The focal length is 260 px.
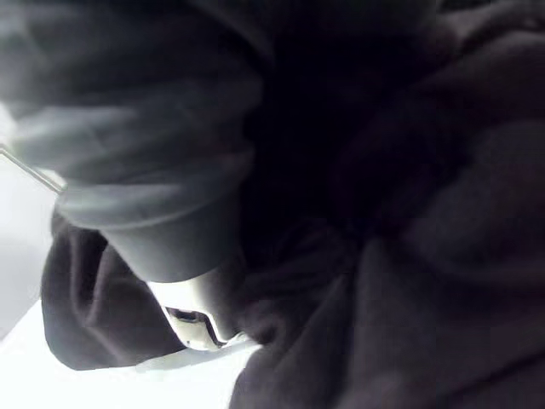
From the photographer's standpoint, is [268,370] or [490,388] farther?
[268,370]

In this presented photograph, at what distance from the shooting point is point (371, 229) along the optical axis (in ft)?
0.243

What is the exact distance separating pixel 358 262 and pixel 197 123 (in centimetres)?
5.6

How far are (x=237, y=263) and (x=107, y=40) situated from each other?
2.96 inches

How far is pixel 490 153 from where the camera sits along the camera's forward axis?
6.0 centimetres

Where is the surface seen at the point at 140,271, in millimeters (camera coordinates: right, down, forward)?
(-36, 16, 74)

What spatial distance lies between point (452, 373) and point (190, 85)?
85 millimetres

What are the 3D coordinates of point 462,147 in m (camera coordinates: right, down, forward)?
(0.050, -0.017, 0.065)

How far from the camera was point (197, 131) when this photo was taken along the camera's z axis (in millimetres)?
60

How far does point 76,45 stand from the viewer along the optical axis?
7.5 cm

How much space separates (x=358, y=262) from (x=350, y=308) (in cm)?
1.3

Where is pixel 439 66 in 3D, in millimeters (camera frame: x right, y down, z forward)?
(52, -45, 77)

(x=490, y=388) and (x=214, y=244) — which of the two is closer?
(x=490, y=388)

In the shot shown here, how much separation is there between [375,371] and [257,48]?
0.088 meters

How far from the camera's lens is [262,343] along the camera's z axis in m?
0.075

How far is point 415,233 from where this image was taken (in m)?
0.068

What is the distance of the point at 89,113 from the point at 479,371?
0.093 metres

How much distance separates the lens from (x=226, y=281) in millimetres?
78

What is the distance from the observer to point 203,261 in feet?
0.240

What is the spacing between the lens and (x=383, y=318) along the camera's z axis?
7.0 cm
